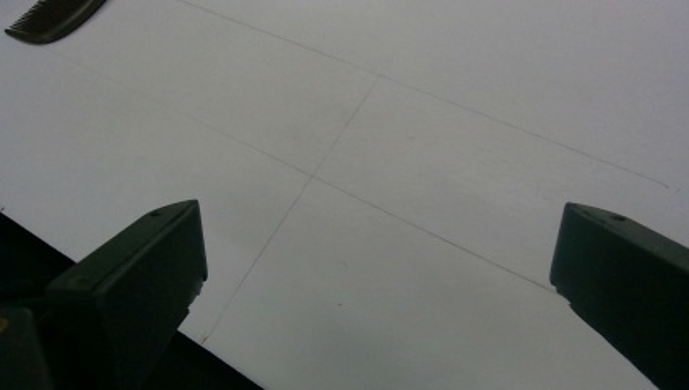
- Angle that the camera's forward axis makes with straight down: 25 deg
